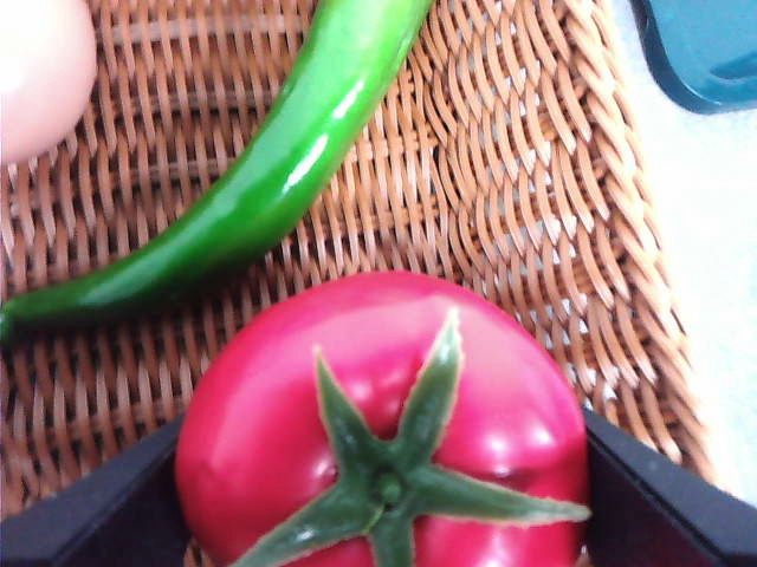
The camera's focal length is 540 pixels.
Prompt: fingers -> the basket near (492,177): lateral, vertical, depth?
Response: Right: 0.031 m, up: 0.044 m, forward: 0.058 m.

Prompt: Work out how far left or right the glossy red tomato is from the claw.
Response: Left: 0.023 m.

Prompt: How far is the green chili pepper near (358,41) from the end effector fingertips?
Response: 0.099 m.

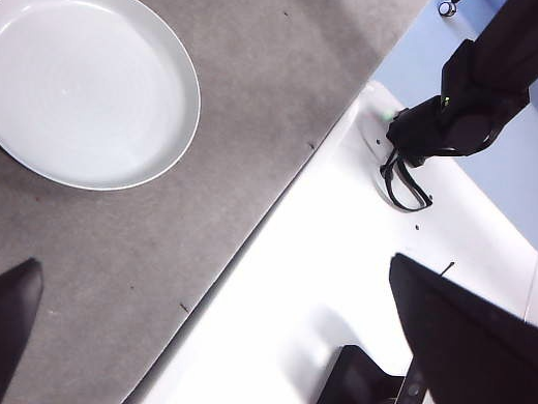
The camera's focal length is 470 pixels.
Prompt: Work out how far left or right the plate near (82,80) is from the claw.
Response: Left: 0.114 m.

